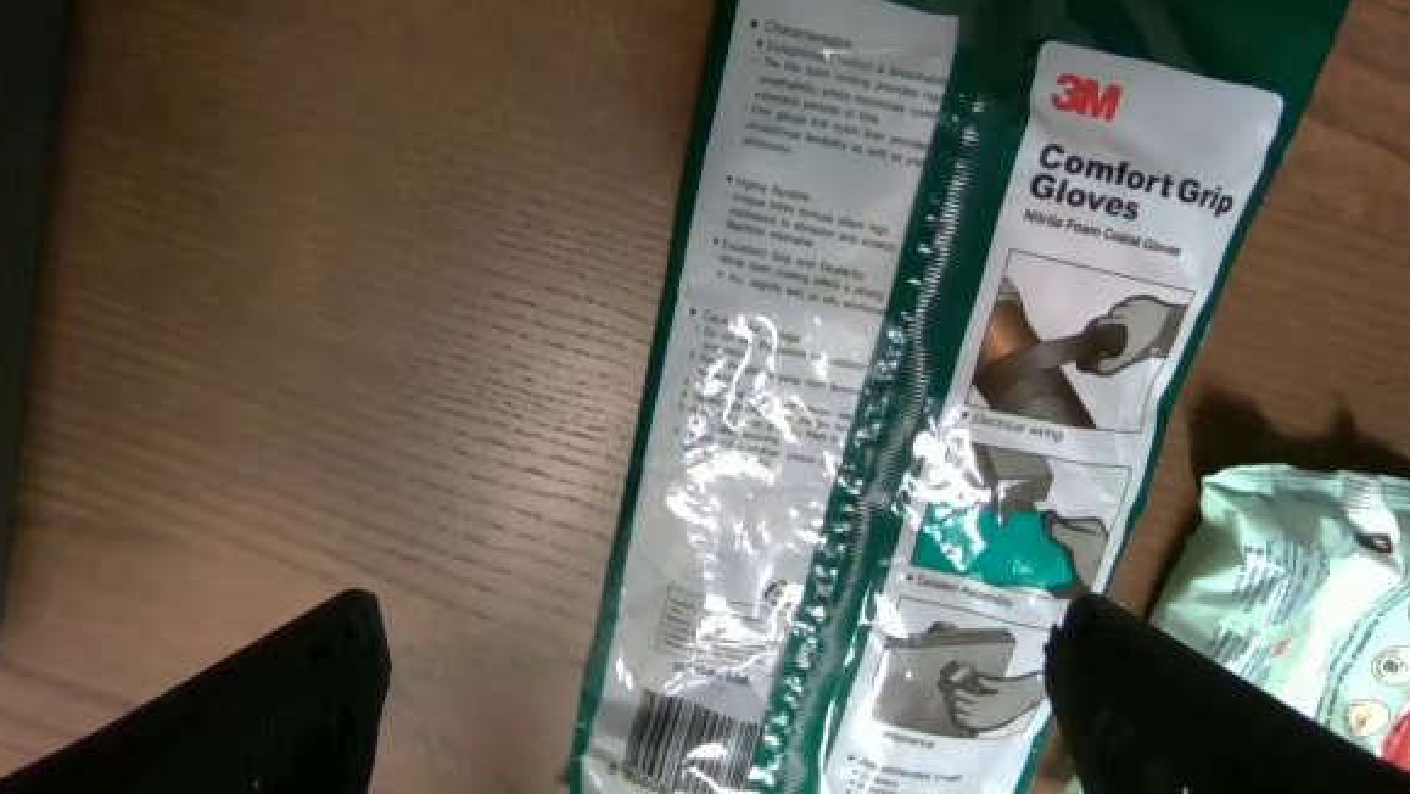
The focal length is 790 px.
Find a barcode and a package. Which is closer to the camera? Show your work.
Barcode: pixel (692, 746), depth ≈ 22.8 cm
Package: pixel (1006, 88), depth ≈ 17.7 cm
Comparison: 17.7 < 22.8
Closer to the camera: package
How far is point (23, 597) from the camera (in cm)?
24.4
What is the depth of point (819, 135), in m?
0.184
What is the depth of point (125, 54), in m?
0.197
